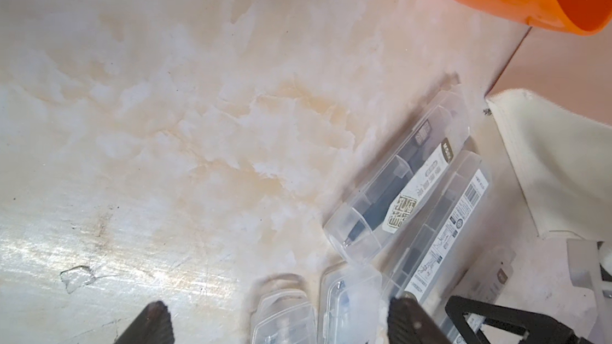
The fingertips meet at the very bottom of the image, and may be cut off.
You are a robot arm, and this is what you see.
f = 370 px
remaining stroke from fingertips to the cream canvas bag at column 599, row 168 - 16.4 centimetres
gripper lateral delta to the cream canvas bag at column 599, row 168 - 23.9 centimetres to the right
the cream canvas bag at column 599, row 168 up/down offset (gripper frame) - 6.5 centimetres down
